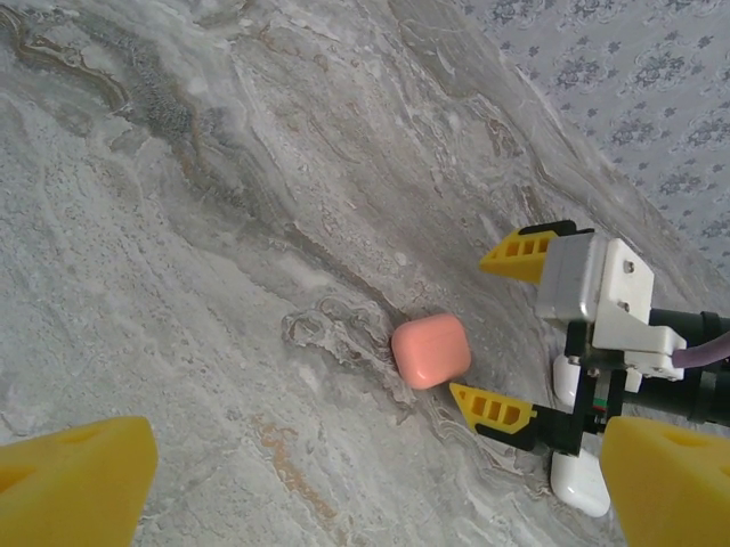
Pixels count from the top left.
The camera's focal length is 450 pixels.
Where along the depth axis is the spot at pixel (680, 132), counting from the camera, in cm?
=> 56.2
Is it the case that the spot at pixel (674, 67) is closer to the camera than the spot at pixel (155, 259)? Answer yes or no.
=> no
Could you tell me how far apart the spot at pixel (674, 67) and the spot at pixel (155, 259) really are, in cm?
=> 58.0
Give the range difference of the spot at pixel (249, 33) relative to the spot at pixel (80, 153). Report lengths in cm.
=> 8.8
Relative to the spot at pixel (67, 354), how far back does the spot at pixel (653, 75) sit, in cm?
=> 31.7
